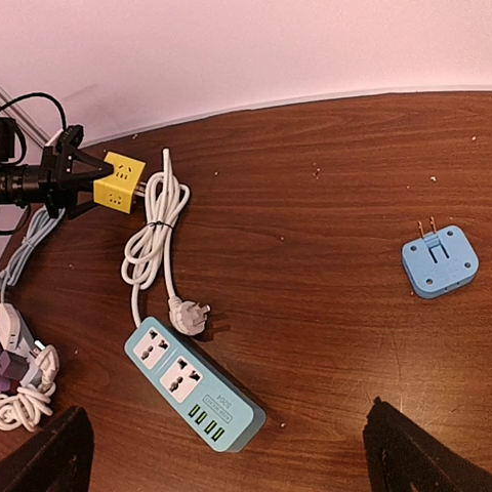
how far away is the teal power strip at column 210, row 404 from the camera in this shot
Measure in inches.

approx. 10.8 in

how far ahead of the gripper tips is the blue plug at column 440, row 260 along its axis
Measure in inches.

approx. 6.9 in

so is the teal power strip at column 210, row 404 left of the tool tip or what
Return a boolean.

true

Horizontal alignment with the blue plug at column 440, row 260 requires moving which way, left or right?

right

